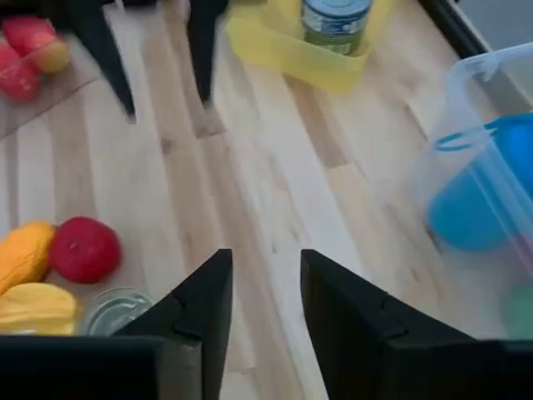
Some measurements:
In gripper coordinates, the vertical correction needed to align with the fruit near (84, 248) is 10.4 centimetres down.
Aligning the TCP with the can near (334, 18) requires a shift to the right.
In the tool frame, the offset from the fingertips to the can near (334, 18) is 10.9 centimetres right, 11.0 centimetres up and 38.3 centimetres forward.
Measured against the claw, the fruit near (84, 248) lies left.
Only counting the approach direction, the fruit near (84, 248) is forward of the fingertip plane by 20.6 centimetres.
